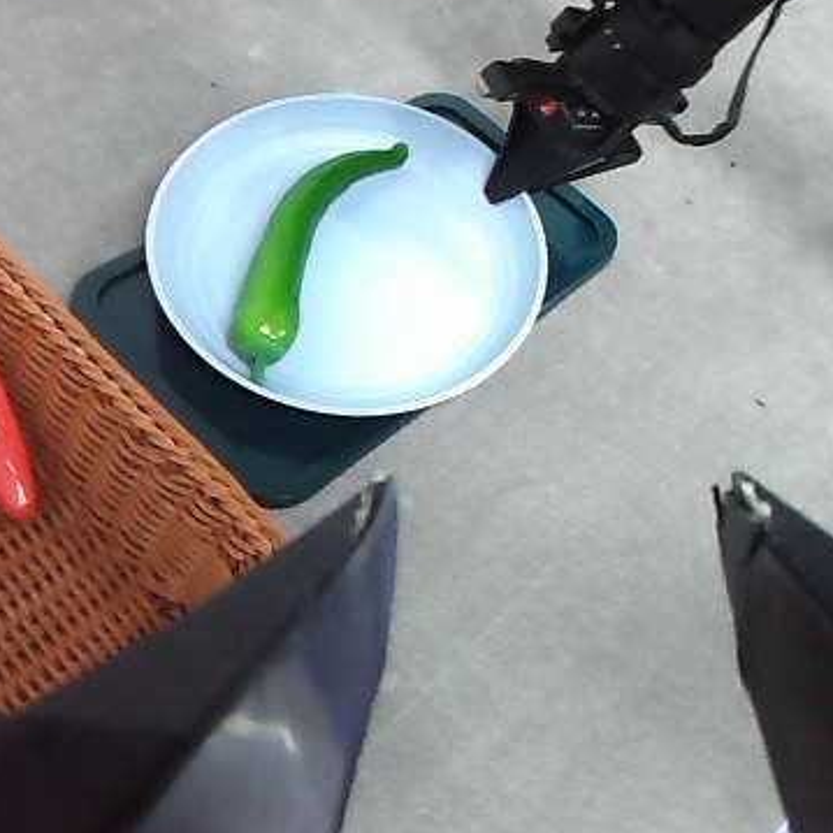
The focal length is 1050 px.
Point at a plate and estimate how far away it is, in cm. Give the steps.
Position in the image: (423, 274)
Endpoints: (147, 255), (546, 255)
Size in the image = 546 - 147 = 399 px
Actual size ~ 20.5 cm
Distance from the camera = focal length * actual size / size in the image = 1050 * 20.5 / 399 = 53.9 cm
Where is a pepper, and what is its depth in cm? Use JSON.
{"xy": [263, 326], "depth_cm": 50.9}
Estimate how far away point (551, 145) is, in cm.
53.1
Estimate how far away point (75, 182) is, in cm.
57.2
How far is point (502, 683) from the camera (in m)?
0.455
